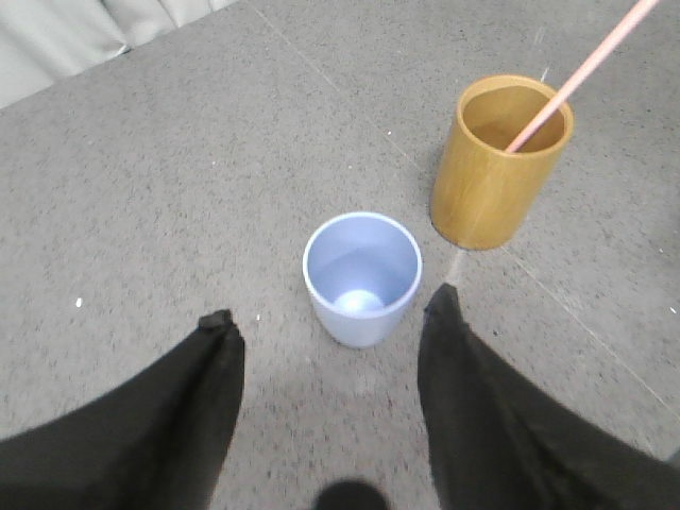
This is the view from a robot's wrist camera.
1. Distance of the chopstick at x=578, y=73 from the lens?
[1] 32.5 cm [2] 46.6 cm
[1]
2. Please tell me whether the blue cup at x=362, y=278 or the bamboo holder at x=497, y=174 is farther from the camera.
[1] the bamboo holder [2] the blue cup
[2]
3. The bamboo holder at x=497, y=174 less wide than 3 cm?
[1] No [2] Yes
[1]
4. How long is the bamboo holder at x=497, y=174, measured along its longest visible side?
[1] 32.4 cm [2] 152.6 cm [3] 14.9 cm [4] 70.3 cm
[3]
